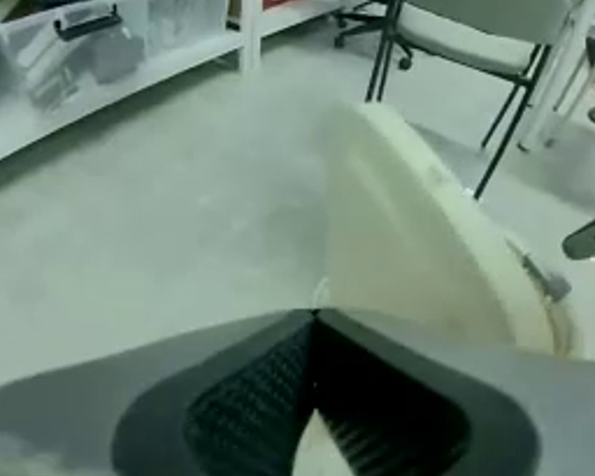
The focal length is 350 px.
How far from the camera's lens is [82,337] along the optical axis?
0.674m

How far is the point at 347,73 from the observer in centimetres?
145.9

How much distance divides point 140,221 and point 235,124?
483 mm

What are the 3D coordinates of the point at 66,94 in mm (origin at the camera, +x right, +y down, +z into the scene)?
(-599, -334, 747)

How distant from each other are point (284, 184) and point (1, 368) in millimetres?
805

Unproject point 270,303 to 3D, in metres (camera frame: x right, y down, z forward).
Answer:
(-0.057, 0.141, 0.781)

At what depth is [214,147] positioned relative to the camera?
1.049 metres

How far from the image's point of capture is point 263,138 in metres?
1.102

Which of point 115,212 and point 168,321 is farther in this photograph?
point 115,212

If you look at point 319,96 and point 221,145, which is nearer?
point 221,145

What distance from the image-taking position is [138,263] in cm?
78.7

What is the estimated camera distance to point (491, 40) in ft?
2.533

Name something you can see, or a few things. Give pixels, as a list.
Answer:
- lid [421, 228]

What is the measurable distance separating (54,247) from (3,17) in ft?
1.931

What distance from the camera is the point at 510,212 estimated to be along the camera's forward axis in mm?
1038

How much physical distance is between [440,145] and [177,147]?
0.921 m

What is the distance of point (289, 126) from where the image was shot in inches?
45.57
